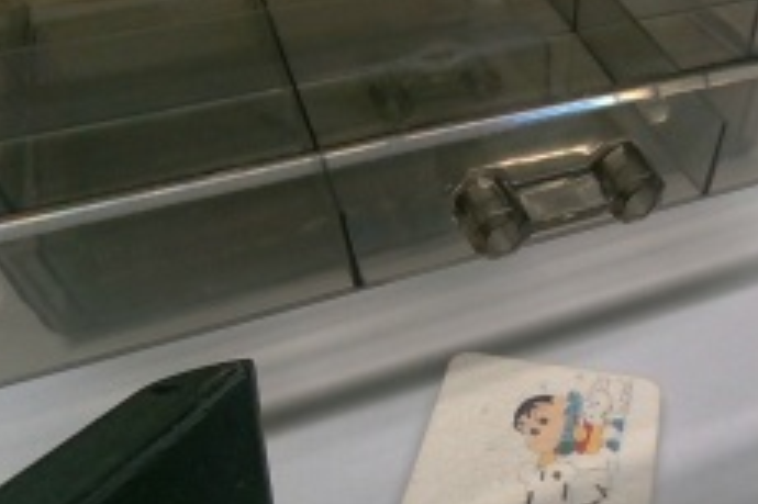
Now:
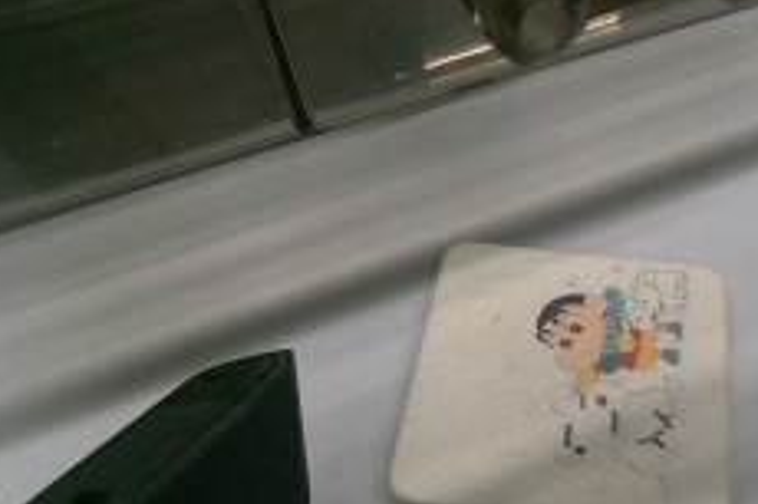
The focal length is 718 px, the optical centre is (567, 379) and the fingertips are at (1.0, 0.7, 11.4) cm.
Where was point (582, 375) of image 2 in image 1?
[544, 456]
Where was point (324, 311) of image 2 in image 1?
[357, 398]
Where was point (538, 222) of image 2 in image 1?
[524, 338]
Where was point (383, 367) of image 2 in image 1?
[398, 442]
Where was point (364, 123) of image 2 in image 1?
[399, 279]
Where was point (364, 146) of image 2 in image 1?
[399, 287]
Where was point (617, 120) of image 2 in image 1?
[593, 261]
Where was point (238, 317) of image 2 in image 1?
[291, 400]
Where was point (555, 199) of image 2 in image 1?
[538, 321]
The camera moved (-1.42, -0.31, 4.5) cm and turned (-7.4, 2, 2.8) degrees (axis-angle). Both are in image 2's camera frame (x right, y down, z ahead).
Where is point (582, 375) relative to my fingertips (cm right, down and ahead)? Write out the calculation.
Same point in image 1: (544, 456)
Lens distortion: small
Without the rotation = (544, 456) rotated by (7.4, -2, -2.8) degrees = (521, 365)
Disparity in x = 521 - 582 = -61 px
Pixels from centre = 521 - 567 = -46 px
Depth = (focal length · move right - pixels from centre · move ahead) / disparity = (718 · (-1.42) - (-46) · 4.5) / (-61) = (-1019.56 - (-207)) / (-61) = -812.56 / (-61) = 13.3 cm
Right of the camera = (x - centre x) · depth / focal length = (582 - 567) · 13.3 / 718 = 0.3 cm
Down from the camera = (y - centre y) · depth / focal length = (375 - 379) · 13.3 / 718 = -0.1 cm
Offset = (right, down, depth) - fingertips = (0.3, -0.1, 13.3) - (1.0, 0.7, 11.4) = (-0.7, -0.8, 1.9) cm
If I closed now, would that point be between the fingertips? no
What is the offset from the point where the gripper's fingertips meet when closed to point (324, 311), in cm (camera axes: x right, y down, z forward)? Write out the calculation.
Same point in image 1: (357, 398)
Lens distortion: small
Without the rotation = (357, 398) rotated by (7.4, -2, -2.8) degrees = (327, 316)
Disparity in y = 316 - 311 = 5 px, too small to triangulate
Depth ≈ 14.7 cm
Right of the camera = (x - centre x) · depth / focal length = (324 - 567) · 14.7 / 718 = -5.0 cm
Down from the camera = (y - centre y) · depth / focal length = (311 - 379) · 14.7 / 718 = -1.4 cm
Offset = (right, down, depth) - fingertips = (-5.0, -1.4, 14.7) - (1.0, 0.7, 11.4) = (-6.0, -2.1, 3.3) cm
If I closed now, would that point be between the fingertips? no
